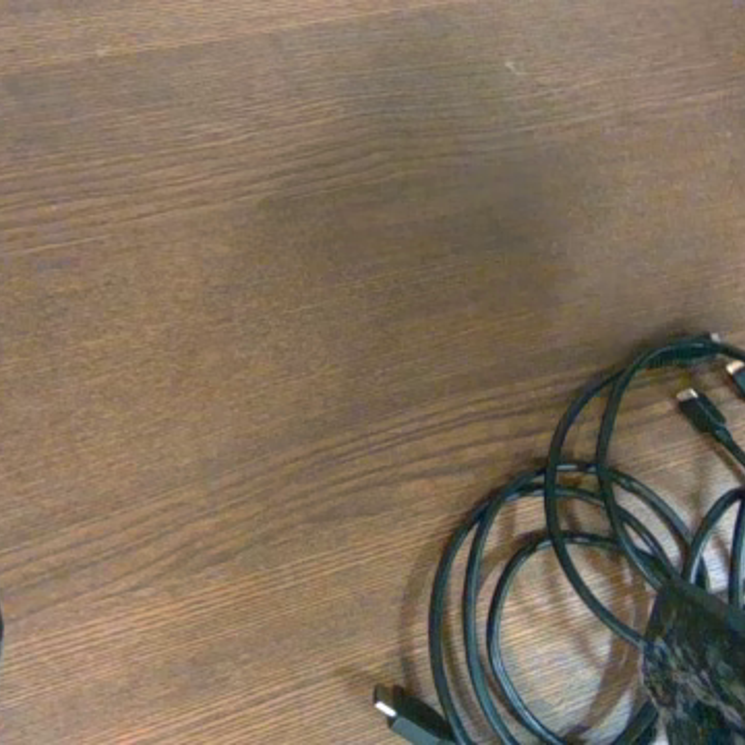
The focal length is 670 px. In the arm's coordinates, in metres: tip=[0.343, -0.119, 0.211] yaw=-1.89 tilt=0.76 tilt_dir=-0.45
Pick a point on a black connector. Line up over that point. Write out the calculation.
Black connector: at (410, 712)
Going straight down, the gripper lands at: (273, 589)
Offset right in the image ≈ 0.062 m
Offset up in the image ≈ -0.051 m
Image right, in the arm's axes = (cos(yaw), sin(yaw)) = (cos(-1.89), sin(-1.89)) = (-0.314, -0.949)
Image up, in the arm's axes = (-sin(yaw), cos(yaw)) = (0.949, -0.314)
Move = offset right · image right + offset up · image up = 0.062 · (-0.314, -0.949) + (-0.051) · (0.949, -0.314) = (-0.068, -0.043) m
Goal = tip + move = (0.343, -0.119) + (-0.068, -0.043) = (0.275, -0.162) m
Length of the move = √((-0.068)² + (-0.043)²) = 0.080 m
Already lined up (within 0.02 m)? 0.080 ≥ 0.02, so no
